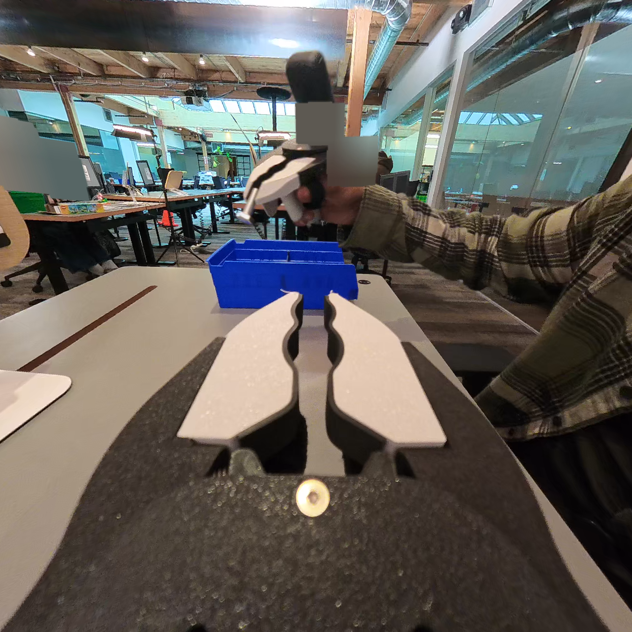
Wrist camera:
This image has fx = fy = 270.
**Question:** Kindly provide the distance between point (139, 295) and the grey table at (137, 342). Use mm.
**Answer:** 211 millimetres.

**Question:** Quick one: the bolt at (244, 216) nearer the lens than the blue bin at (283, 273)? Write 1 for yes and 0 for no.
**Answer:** 1

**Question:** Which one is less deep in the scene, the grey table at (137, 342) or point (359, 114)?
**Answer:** The grey table at (137, 342).

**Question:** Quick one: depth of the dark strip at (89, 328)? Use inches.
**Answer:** 18.0 inches.

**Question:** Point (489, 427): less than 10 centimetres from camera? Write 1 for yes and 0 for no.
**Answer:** 1

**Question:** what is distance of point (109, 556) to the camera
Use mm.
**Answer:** 42 millimetres.

